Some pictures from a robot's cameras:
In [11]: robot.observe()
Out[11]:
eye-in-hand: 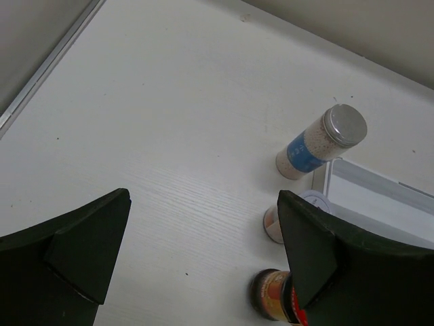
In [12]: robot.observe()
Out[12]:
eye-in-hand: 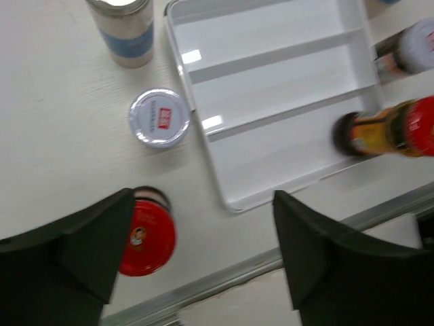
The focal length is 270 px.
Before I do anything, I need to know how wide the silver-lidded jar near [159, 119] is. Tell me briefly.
About 60 mm across.
